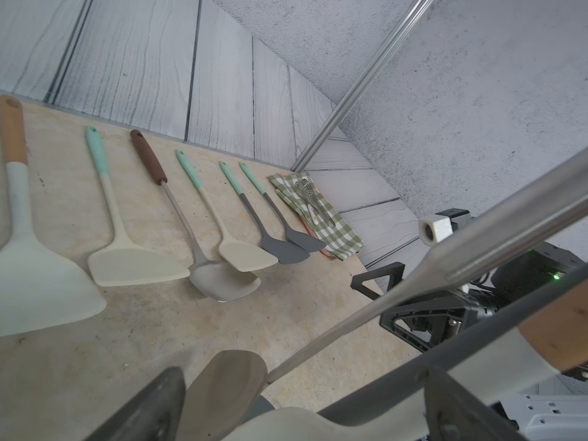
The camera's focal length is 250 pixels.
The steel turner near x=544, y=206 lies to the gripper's right.
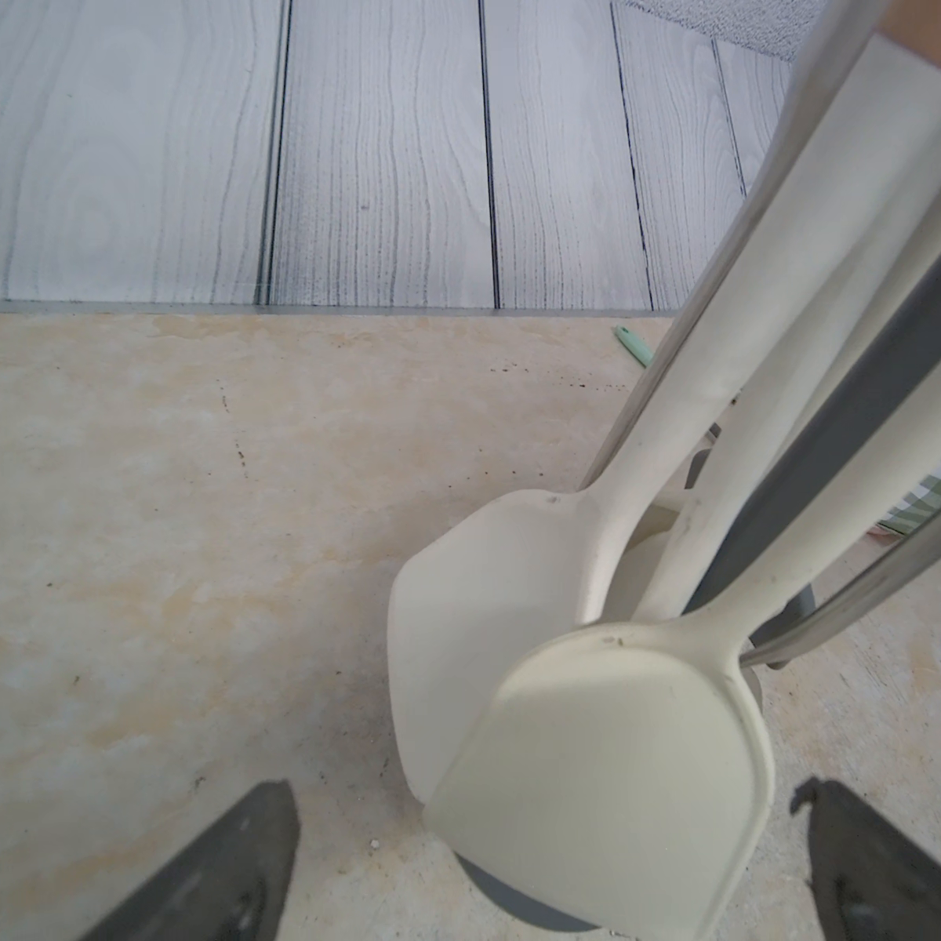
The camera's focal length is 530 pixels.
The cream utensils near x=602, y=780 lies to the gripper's right.
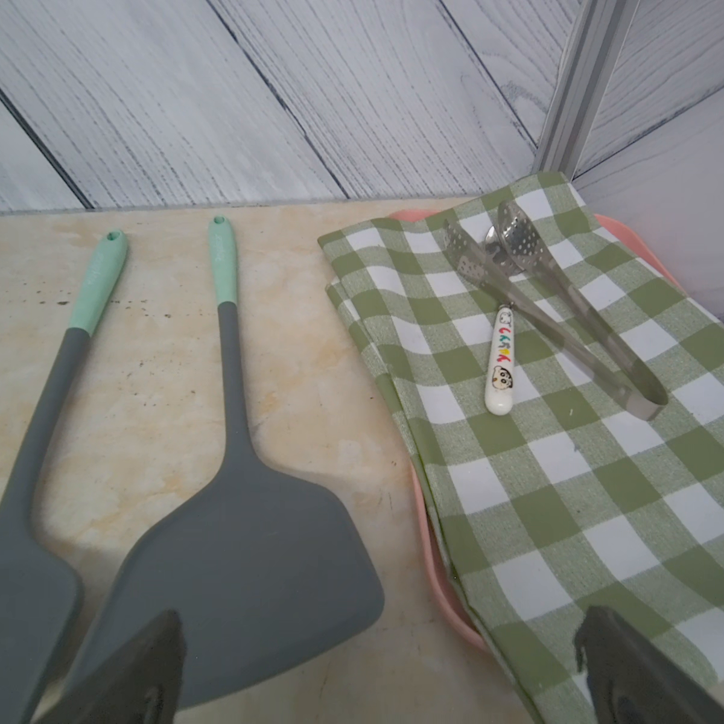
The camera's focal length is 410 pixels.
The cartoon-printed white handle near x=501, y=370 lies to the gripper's right.
